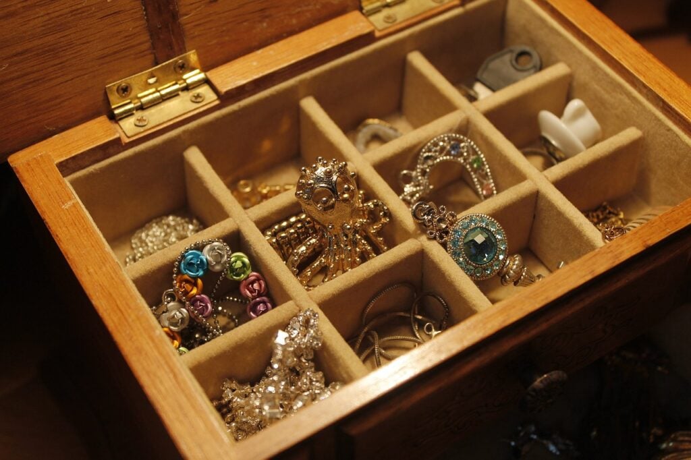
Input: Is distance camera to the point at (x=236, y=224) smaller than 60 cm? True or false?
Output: True
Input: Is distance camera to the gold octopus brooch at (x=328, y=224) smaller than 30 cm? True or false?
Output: False
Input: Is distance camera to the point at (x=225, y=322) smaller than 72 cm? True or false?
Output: True
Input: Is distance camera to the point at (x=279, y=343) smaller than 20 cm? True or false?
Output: False
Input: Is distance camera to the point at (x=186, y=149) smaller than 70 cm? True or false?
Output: True
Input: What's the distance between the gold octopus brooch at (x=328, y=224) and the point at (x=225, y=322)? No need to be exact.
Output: 5 cm
